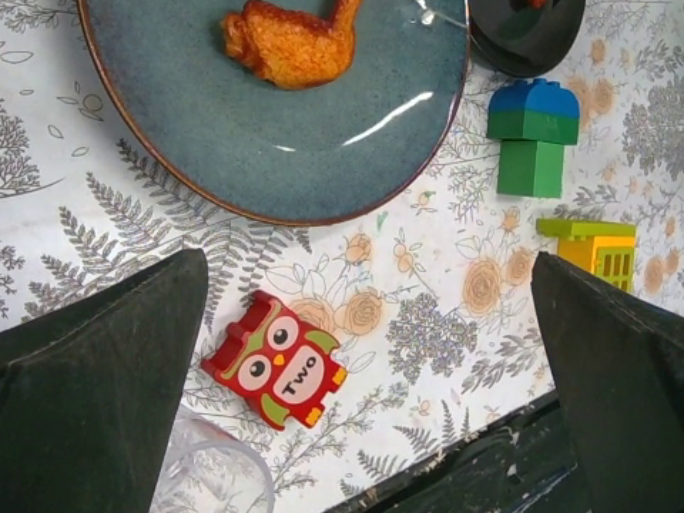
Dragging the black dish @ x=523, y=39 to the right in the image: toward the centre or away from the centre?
away from the centre
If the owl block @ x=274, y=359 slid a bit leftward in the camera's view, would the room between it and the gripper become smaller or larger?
larger
